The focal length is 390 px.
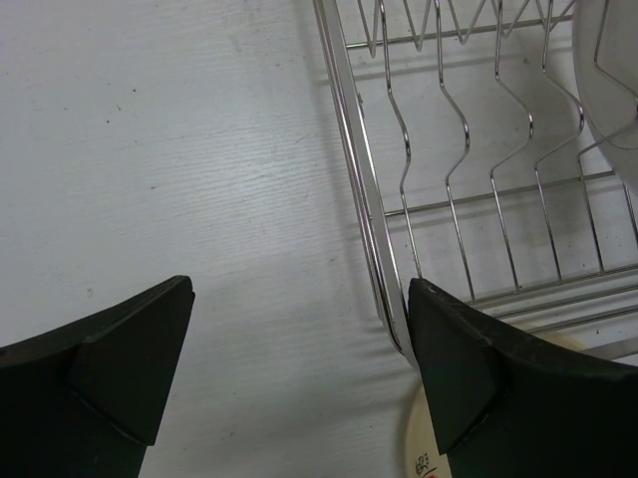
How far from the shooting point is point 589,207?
276 millimetres

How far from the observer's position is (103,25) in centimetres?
25.4

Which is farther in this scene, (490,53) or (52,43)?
(490,53)

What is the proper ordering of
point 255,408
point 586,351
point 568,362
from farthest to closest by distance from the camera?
point 586,351 > point 255,408 > point 568,362

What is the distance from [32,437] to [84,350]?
18 mm

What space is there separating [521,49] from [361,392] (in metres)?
0.268

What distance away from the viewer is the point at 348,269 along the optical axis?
0.255m

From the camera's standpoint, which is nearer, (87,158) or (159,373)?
(159,373)

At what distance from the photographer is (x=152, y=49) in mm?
256

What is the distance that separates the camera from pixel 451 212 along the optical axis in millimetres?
266

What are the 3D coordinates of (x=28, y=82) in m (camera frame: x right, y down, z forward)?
(-0.180, -0.102, 0.246)

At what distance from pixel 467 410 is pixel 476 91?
0.815 ft

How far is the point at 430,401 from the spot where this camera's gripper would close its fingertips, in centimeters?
6.1

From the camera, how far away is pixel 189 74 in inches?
10.11

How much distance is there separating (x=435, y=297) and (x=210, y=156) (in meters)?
0.183

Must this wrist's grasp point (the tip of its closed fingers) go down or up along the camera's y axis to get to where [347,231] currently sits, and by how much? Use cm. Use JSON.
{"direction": "up", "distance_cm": 2.4}

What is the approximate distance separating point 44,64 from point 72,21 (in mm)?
34

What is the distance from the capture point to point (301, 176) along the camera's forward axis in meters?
0.258

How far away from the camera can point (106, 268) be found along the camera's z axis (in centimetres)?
24.0

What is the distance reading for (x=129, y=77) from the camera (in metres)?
0.253

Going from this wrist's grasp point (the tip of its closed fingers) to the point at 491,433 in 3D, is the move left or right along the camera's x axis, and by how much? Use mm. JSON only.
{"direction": "right", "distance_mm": 43}

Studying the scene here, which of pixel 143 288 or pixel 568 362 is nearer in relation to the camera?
pixel 568 362

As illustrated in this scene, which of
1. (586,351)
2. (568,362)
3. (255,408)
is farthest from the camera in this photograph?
(586,351)

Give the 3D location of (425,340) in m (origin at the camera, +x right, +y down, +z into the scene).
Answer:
(0.037, 0.032, 0.128)

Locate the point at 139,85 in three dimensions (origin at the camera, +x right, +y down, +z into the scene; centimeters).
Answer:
(-11.2, -10.3, 25.3)

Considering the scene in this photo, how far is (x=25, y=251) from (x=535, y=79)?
363 millimetres

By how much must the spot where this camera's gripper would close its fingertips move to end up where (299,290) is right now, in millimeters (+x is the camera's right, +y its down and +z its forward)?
(-2, 14, 101)
